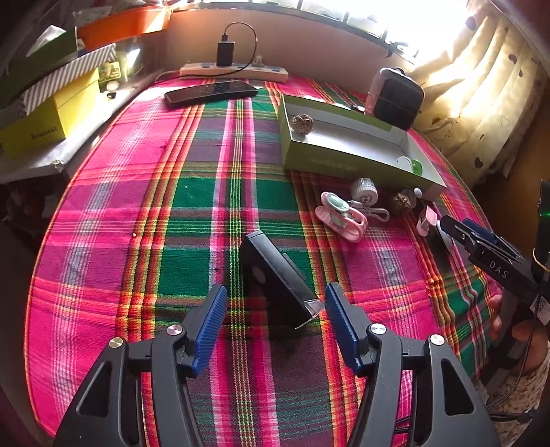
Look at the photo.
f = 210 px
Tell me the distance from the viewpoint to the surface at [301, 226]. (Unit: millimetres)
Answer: I'd say 176 millimetres.
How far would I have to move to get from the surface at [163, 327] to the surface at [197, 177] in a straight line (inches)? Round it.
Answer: ~5 inches
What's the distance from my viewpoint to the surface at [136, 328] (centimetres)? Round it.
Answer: That's 11 centimetres.
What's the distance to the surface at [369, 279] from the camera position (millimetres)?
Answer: Its depth is about 160 millimetres.
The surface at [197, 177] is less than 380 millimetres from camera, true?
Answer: yep
